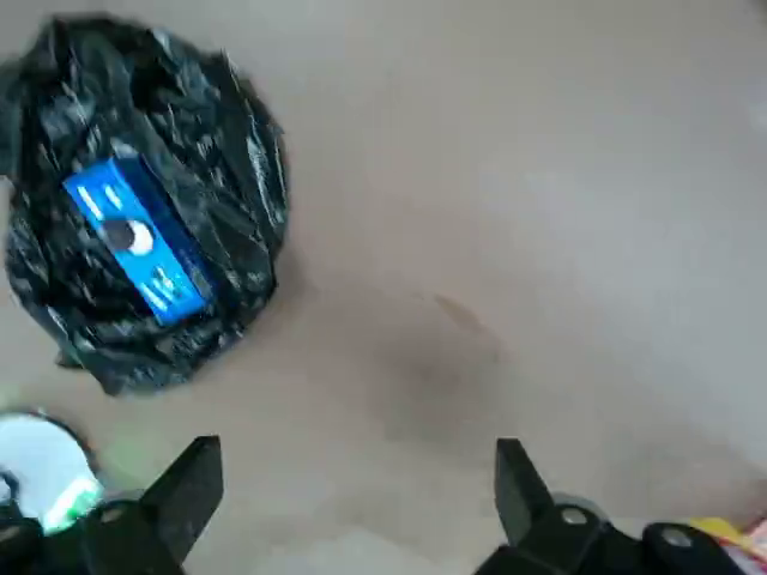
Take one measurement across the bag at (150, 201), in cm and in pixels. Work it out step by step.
Actual span: about 30.1 cm
Edges: (10, 209), (287, 194)
Apparent span = sqrt((287 - 10)^2 + (209 - 194)^2) = 277 px
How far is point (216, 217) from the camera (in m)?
0.441
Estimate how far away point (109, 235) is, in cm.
48.9
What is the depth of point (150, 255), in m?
0.502
